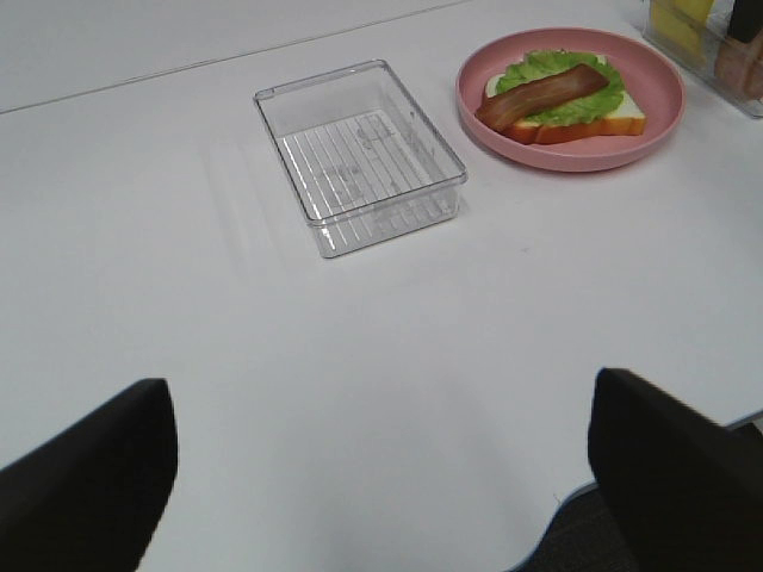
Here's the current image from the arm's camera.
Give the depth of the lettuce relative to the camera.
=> roughly 23.1 inches
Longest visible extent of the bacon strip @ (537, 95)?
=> roughly 4.8 inches
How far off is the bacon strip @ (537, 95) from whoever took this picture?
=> roughly 21.6 inches
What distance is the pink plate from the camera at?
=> roughly 22.7 inches
